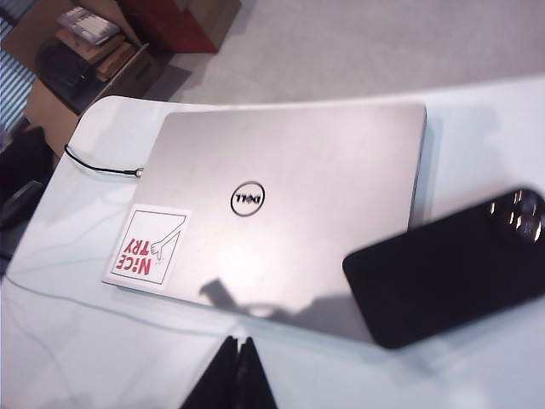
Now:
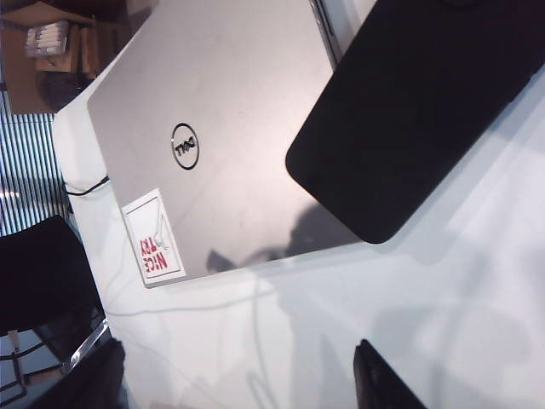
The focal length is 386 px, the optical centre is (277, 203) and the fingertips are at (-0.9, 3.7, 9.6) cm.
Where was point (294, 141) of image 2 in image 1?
[362, 249]
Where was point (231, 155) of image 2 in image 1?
[289, 229]
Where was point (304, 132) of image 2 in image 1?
[374, 249]
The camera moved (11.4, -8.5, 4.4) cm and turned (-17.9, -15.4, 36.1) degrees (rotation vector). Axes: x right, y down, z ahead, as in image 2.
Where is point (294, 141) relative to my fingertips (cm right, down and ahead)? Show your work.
Same point in image 1: (362, 249)
Lens distortion: small
Corrected for the turn = (362, 249) rotated by (17.9, 15.4, -36.1) degrees = (452, 29)
Parallax in x = 452 - 294 = 158 px
Pixels from centre = 452 - 277 = 175 px
Depth = (focal length * move right - pixels from centre * move ahead) / parallax = (386 * 11.4 - 175 * 4.4) / 158 = (4400.4 - 770) / 158 = 3630.4 / 158 = 23.0 cm
Right of the camera = (x - centre x) * depth / focal length = (294 - 277) * 23.0 / 386 = 1.0 cm
Down from the camera = (y - centre y) * depth / focal length = (141 - 203) * 23.0 / 386 = -3.7 cm
From the fingertips = (right, down, depth) - fingertips = (1.0, -3.7, 23.0) - (-0.9, 3.7, 9.6) = (1.9, -7.4, 13.4) cm
Between the fingers? no
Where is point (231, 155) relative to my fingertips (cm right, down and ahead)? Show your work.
Same point in image 1: (289, 229)
Lens distortion: small
Corrected for the turn = (289, 229) rotated by (17.9, 15.4, -36.1) degrees = (367, 65)
Parallax in x = 367 - 231 = 136 px
Pixels from centre = 367 - 277 = 90 px
Depth = (focal length * move right - pixels from centre * move ahead) / parallax = (386 * 11.4 - 90 * 4.4) / 136 = (4400.4 - 396) / 136 = 4004.4 / 136 = 29.4 cm
Right of the camera = (x - centre x) * depth / focal length = (231 - 277) * 29.4 / 386 = -3.5 cm
Down from the camera = (y - centre y) * depth / focal length = (155 - 203) * 29.4 / 386 = -3.7 cm
From the fingertips = (right, down, depth) - fingertips = (-3.5, -3.7, 29.4) - (-0.9, 3.7, 9.6) = (-2.6, -7.4, 19.8) cm
Between the fingers? no
